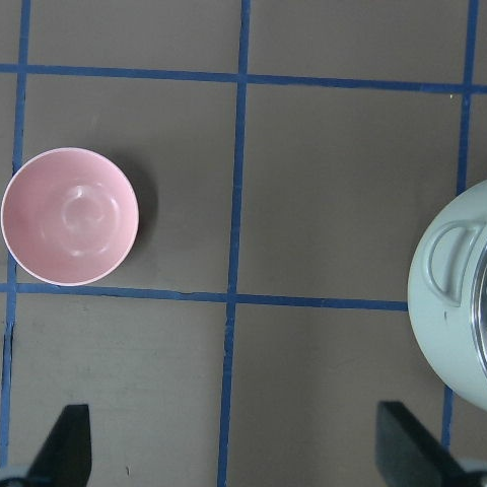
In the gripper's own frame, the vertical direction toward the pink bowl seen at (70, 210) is up.
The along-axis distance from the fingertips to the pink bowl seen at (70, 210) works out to 35.5 cm.
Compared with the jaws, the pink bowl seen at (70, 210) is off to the left.
